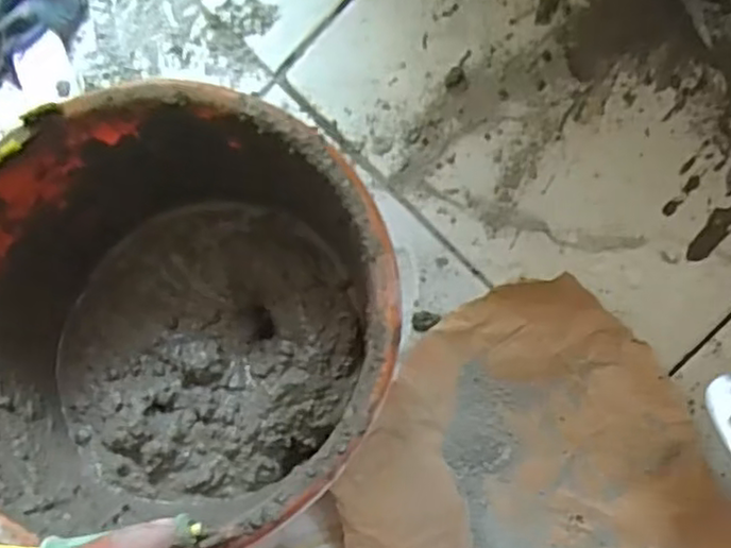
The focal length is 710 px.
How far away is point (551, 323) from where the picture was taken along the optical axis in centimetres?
54.0

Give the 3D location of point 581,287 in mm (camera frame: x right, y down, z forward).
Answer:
(168, 13, 535)

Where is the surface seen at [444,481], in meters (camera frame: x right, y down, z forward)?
(0.063, 0.163, 0.528)

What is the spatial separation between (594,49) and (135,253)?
0.39m

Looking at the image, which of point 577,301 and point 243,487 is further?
point 577,301

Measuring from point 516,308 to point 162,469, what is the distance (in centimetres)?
28.5

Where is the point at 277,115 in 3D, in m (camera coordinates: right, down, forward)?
(-0.047, -0.085, 0.419)

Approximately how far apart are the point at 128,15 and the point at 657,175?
1.543ft

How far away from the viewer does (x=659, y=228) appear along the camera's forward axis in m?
0.55

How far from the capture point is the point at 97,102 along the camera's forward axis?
17.02 inches

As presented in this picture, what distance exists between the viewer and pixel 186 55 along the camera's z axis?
65.3cm

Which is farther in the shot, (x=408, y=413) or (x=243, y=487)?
(x=408, y=413)

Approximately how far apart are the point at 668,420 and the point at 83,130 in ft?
1.46

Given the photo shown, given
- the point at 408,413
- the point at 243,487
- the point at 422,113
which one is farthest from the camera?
the point at 422,113

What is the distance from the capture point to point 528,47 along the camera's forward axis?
0.60 m

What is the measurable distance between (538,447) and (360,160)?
27.7cm

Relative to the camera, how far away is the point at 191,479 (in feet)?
1.55

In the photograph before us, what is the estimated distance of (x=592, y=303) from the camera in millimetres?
537

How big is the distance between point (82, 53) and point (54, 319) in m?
0.27

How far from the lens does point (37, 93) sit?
0.67 meters

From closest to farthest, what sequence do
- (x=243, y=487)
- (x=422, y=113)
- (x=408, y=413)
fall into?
(x=243, y=487), (x=408, y=413), (x=422, y=113)

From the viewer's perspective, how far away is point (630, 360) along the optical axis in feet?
1.73

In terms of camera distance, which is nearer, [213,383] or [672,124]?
[213,383]
